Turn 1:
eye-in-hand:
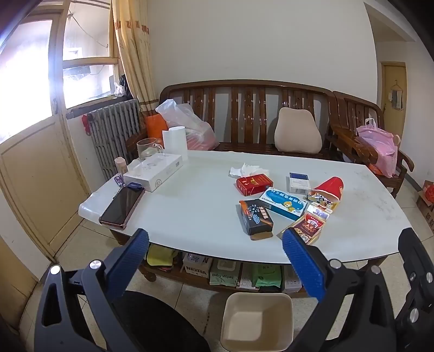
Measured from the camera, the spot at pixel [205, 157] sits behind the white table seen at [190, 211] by 265 mm.
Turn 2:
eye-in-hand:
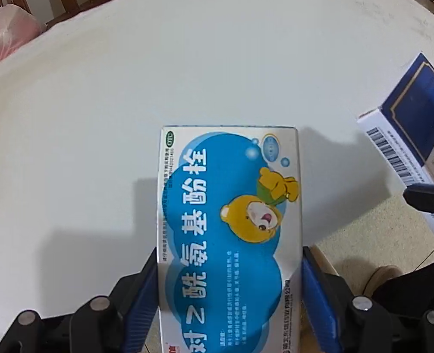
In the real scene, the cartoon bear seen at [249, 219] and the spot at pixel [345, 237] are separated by 667 mm, point to point.
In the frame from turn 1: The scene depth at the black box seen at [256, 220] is 315 mm.
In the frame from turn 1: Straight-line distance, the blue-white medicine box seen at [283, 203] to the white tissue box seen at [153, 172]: 372 mm.
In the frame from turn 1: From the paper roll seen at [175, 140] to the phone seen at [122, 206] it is 303 mm.
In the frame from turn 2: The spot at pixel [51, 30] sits 349 mm from the camera.
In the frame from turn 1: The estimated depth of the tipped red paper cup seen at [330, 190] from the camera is 354 mm.
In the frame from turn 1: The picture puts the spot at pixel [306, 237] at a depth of 268 mm.
